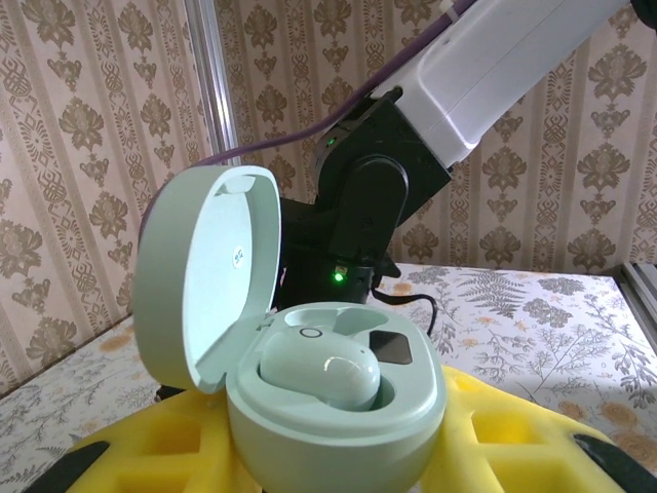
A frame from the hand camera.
Please tell me the depth of the mint-green charging case located at (339, 437) as seen from the camera.
(a) 113 millimeters (b) 56 millimeters
b
Out of point (578, 441) and point (100, 203), which one is the farther away?
(a) point (100, 203) (b) point (578, 441)
a
depth from camera for point (91, 381)
(a) 485 millimeters (b) 302 millimeters
a
Depth order question: does point (265, 154) come after point (97, 216) going away from the camera?
(a) No (b) Yes
b
which of point (525, 133) and point (183, 214) does the camera see from farther away
(a) point (183, 214) (b) point (525, 133)
b
Distance, the mint-green charging case located at (339, 437) to point (100, 203)?
(a) 1250 millimeters (b) 2396 millimeters (c) 652 millimeters
c
